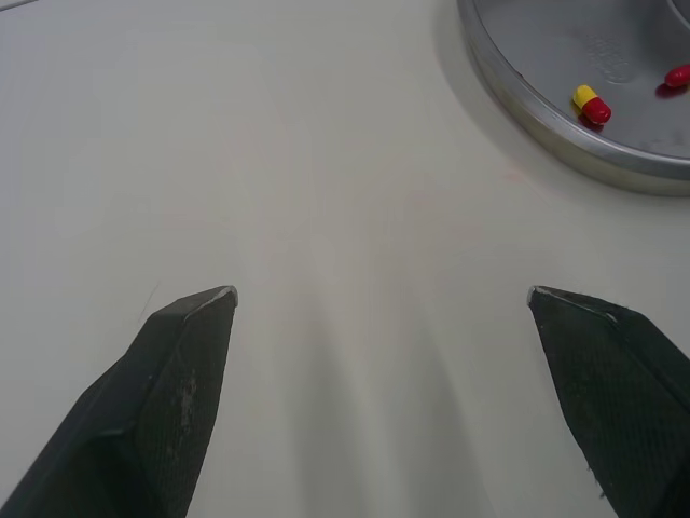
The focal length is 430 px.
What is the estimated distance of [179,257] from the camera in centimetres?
17.0

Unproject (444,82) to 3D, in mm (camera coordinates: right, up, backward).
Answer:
(44, 78, -189)

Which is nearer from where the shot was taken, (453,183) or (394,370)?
(394,370)

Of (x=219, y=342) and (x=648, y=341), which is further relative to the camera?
(x=219, y=342)

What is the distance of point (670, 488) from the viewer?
58 millimetres

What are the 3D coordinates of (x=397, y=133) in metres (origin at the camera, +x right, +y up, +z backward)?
(0.022, 0.053, -0.181)

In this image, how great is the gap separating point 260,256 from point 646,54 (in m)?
0.185

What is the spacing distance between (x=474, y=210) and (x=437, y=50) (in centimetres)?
8.7

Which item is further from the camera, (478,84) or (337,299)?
(478,84)

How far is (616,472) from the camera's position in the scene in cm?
6.9

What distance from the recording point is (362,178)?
0.572 feet

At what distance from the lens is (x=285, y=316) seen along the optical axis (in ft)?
0.503

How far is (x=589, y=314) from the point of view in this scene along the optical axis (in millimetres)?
77

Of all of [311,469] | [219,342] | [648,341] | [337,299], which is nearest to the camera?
[648,341]

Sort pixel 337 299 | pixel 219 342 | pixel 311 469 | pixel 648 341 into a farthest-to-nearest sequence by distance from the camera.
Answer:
pixel 337 299
pixel 311 469
pixel 219 342
pixel 648 341

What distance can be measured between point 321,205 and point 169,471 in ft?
0.401

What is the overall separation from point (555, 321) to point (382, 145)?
11.3cm

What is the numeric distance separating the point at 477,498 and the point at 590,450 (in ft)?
0.197

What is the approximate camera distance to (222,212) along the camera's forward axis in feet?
0.579

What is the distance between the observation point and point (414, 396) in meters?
0.138

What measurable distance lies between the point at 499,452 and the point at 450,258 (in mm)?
65

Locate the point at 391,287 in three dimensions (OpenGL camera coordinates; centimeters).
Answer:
(1.6, -1.1, -15.3)

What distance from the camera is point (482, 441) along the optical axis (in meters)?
0.129
